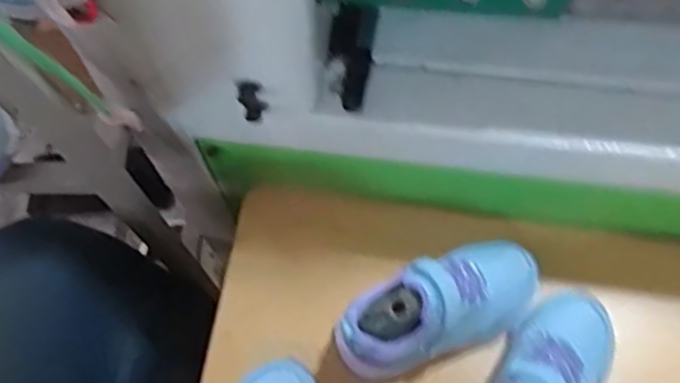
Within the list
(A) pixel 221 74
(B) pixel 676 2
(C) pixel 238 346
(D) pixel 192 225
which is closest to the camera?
(B) pixel 676 2

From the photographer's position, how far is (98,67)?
44.1 cm

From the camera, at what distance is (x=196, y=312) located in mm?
618

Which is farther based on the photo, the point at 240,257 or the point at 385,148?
the point at 240,257

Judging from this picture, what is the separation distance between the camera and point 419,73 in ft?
1.602

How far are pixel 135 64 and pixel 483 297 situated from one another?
0.284 metres

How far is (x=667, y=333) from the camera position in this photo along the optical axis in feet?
1.797

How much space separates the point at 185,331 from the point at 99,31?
0.299 m

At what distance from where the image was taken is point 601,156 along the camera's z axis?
18.32 inches

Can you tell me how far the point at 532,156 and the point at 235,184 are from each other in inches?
10.01

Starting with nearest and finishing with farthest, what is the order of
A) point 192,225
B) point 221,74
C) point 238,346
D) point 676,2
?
1. point 676,2
2. point 221,74
3. point 238,346
4. point 192,225

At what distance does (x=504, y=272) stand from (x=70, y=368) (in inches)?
12.85

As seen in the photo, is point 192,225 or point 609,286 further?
point 192,225

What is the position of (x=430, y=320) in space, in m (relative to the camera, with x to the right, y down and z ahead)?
(0.061, 0.087, 0.482)

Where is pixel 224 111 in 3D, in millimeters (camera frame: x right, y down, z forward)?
(-80, -56, 494)

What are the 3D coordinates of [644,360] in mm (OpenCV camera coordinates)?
(227, 126, 542)

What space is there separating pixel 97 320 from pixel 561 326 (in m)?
0.342

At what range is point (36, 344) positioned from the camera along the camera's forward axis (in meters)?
0.513

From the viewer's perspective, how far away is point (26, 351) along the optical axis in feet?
1.673

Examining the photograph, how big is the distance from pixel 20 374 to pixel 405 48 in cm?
36.1

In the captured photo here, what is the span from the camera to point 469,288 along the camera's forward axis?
1.651 feet

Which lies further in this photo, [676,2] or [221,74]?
[221,74]

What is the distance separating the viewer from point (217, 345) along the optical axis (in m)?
0.550
